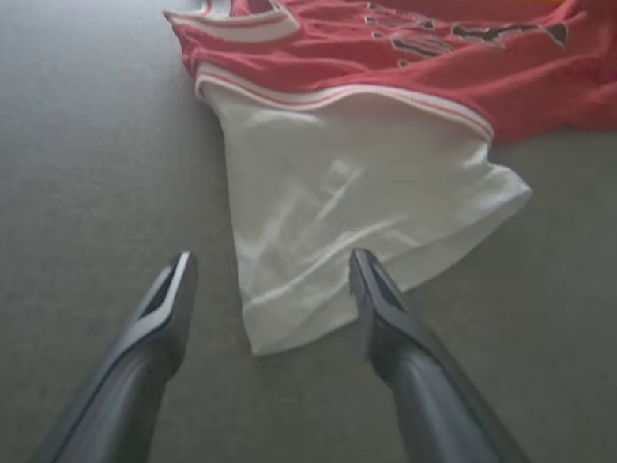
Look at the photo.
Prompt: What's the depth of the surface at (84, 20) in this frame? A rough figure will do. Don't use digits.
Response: twenty-five centimetres

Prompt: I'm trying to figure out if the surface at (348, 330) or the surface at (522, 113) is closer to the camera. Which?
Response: the surface at (348, 330)

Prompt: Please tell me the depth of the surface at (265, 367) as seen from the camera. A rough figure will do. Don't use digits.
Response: thirteen centimetres

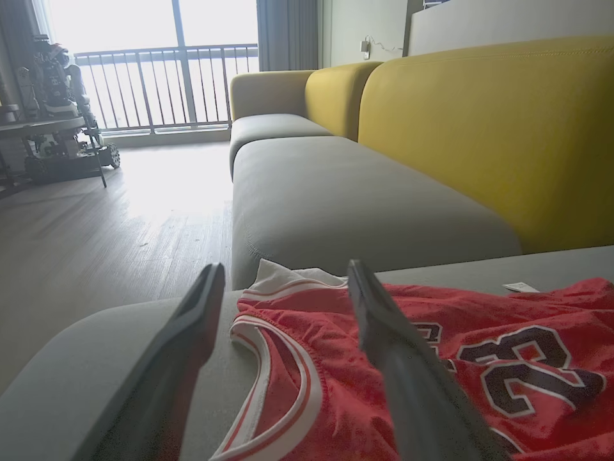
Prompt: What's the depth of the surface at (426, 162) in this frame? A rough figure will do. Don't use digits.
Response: one hundred one centimetres

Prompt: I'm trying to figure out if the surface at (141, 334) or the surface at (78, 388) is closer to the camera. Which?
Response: the surface at (78, 388)

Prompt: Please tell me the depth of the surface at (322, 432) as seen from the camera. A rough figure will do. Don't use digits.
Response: twenty-one centimetres

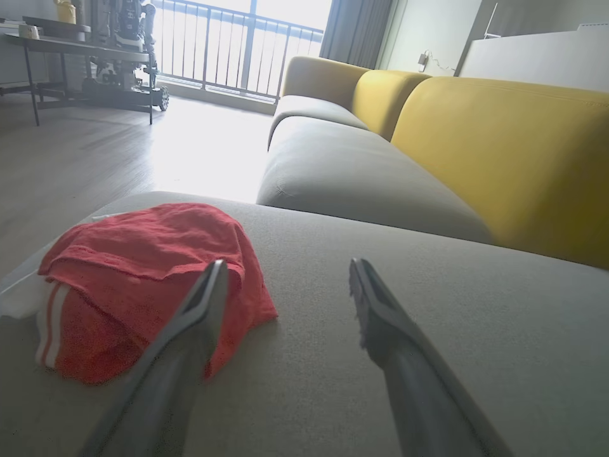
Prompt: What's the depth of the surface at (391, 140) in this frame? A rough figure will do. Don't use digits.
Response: one hundred eighty-one centimetres

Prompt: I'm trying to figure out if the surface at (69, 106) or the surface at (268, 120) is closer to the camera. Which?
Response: the surface at (69, 106)

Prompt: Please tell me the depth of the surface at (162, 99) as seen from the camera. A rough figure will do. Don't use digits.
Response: two hundred seventy-four centimetres

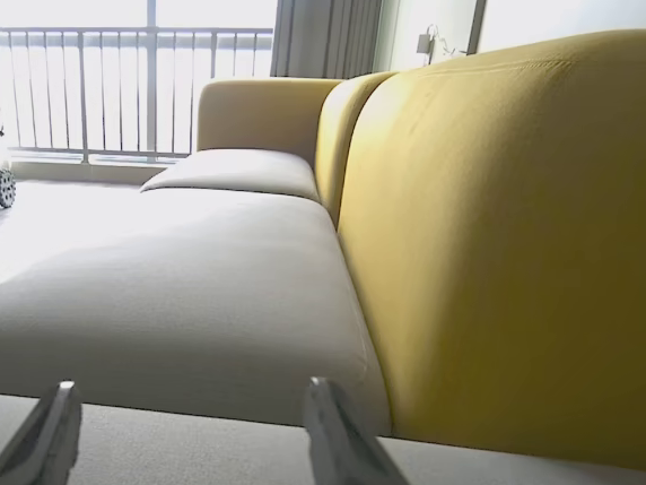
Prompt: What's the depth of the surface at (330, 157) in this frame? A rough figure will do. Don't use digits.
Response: one hundred eighty-nine centimetres

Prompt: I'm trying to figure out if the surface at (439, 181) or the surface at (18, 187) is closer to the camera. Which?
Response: the surface at (439, 181)

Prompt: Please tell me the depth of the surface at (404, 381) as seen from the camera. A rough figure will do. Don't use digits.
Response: sixty-four centimetres

